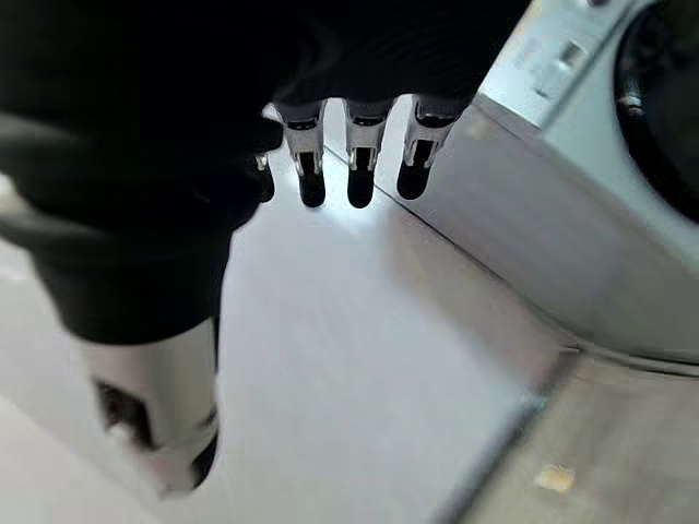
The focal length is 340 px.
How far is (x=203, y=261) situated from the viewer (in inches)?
2.56

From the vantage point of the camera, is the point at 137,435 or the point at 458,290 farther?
the point at 458,290

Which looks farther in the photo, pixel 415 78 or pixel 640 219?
pixel 640 219

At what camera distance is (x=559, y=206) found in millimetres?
495

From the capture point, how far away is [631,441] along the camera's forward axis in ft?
2.087

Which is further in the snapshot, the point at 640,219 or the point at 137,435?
the point at 640,219

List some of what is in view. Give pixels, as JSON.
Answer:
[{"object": "washing machine", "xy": [590, 186]}]

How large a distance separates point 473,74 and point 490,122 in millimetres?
414

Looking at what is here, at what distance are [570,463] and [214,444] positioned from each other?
0.864 m

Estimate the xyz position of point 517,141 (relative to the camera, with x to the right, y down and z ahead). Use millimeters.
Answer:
(235, -175, 441)

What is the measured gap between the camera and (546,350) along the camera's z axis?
0.878 m

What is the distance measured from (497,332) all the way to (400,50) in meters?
0.926

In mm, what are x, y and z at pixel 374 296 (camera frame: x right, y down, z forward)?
(109, 45, 897)

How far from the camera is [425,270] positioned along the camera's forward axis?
893mm

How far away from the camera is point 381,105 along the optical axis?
0.145 m

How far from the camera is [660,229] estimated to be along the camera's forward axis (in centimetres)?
41.9

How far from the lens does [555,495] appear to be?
68.2 centimetres

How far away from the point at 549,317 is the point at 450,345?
0.790 feet
